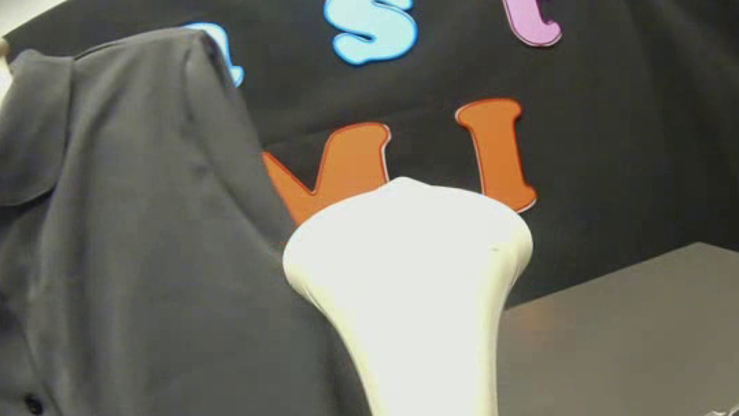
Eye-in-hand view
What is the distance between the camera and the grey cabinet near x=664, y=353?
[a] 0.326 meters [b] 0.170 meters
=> a
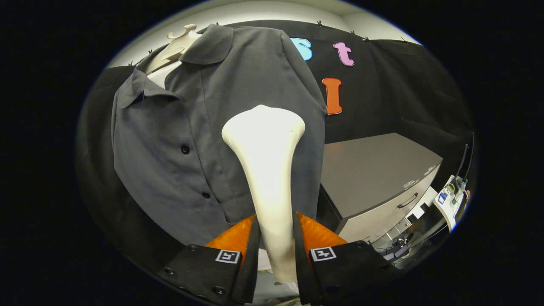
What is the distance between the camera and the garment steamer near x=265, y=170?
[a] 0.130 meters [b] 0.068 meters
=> a
